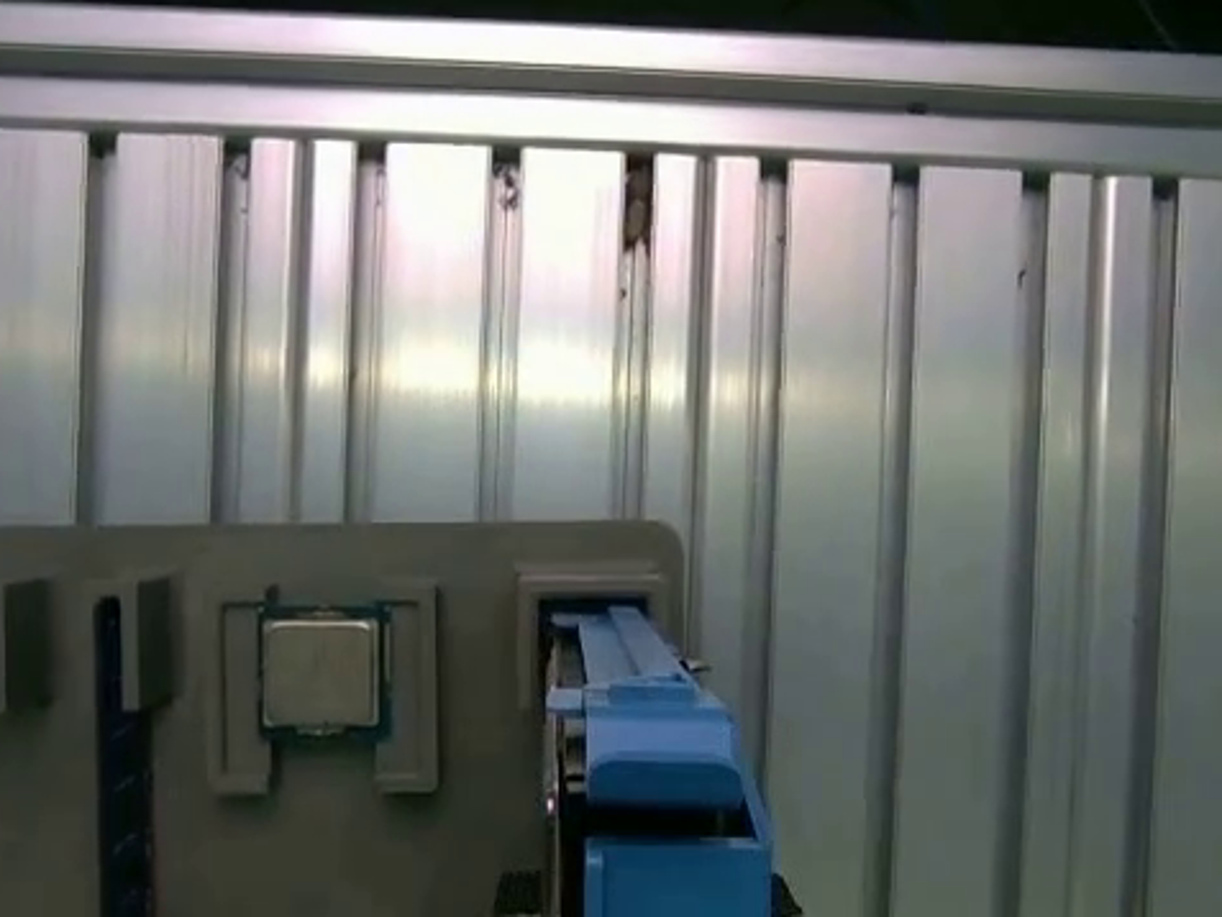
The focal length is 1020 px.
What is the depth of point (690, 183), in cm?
30.4
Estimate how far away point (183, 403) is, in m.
0.302
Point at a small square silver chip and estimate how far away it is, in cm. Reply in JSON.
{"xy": [316, 659], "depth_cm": 28.2}
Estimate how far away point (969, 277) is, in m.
0.307
